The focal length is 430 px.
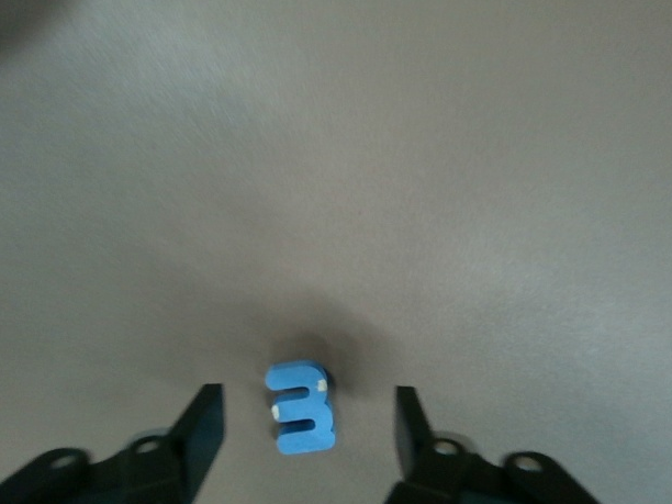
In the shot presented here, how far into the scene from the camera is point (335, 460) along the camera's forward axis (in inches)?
7.04

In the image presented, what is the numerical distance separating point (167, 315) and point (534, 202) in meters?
0.154

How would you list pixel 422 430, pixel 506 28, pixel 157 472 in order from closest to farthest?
pixel 157 472, pixel 422 430, pixel 506 28

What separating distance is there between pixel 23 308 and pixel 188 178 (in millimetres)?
88

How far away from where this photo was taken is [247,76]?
164 mm

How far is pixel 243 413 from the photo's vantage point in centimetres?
17.7

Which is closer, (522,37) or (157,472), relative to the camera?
(157,472)

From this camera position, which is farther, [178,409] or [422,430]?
[178,409]

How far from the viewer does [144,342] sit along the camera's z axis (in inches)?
6.87

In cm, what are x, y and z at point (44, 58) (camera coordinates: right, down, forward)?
(-11.3, -7.5, 16.4)

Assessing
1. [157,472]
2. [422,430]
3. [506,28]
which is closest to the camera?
[157,472]

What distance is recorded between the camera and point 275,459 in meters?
0.179

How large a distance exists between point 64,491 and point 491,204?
0.529 feet

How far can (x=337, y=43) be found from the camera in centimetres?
16.3

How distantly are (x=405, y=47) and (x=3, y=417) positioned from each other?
22.4 centimetres

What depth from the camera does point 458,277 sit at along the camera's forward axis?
0.171 meters

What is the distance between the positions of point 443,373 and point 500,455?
4.4 cm

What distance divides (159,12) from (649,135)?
0.195 metres

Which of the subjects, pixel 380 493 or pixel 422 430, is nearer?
pixel 422 430

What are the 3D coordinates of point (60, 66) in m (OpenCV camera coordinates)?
(-0.107, -0.072, 0.164)

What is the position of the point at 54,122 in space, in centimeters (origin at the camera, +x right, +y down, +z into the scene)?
(-11.1, -5.1, 16.6)

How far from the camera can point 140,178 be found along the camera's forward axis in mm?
168

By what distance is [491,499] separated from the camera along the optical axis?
101 millimetres
